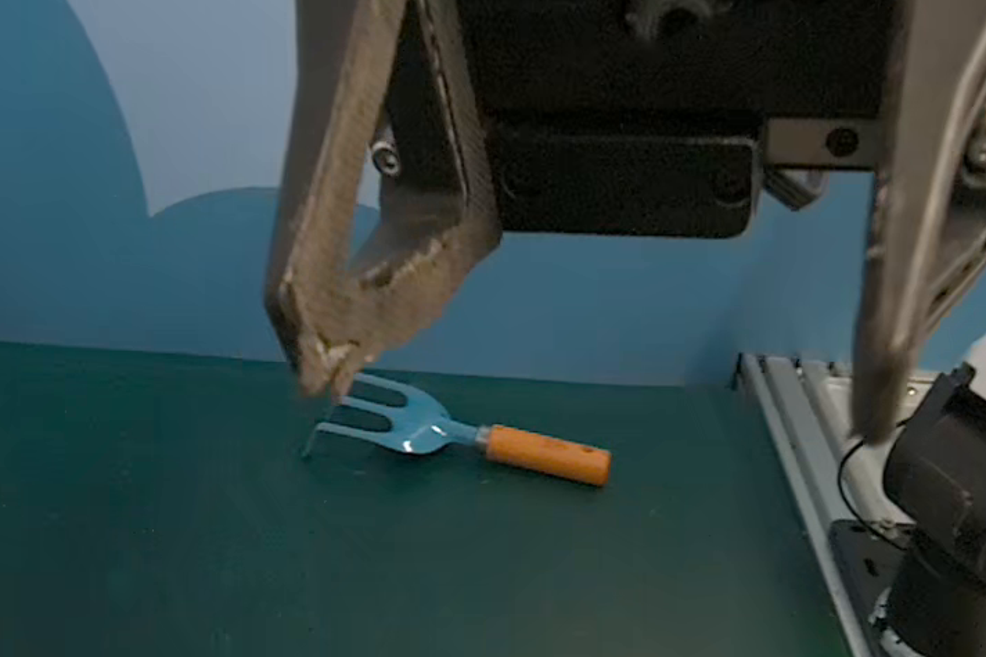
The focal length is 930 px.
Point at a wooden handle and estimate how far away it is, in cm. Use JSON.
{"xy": [528, 449], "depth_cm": 58.9}
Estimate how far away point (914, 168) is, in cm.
11.4
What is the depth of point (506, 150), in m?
0.169
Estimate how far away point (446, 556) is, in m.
0.527
